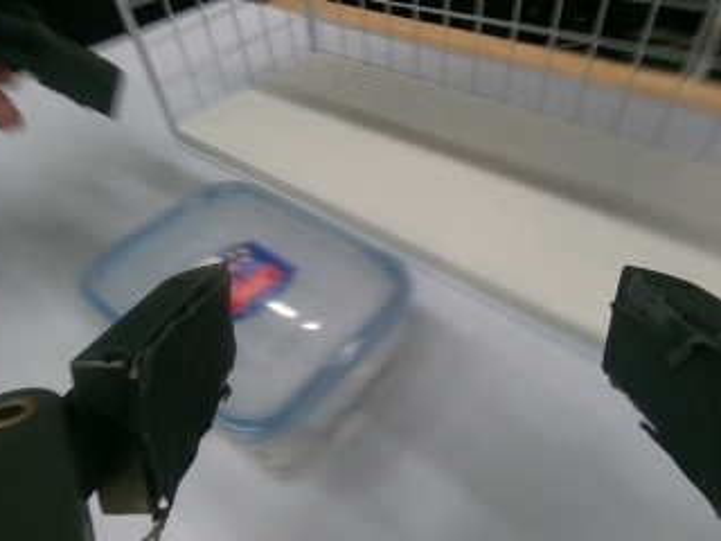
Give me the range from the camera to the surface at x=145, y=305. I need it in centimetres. 8.0 centimetres
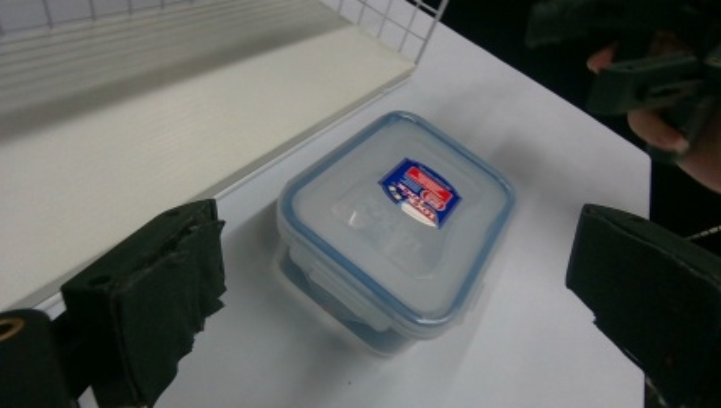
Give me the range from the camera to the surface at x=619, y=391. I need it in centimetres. 20.8 centimetres
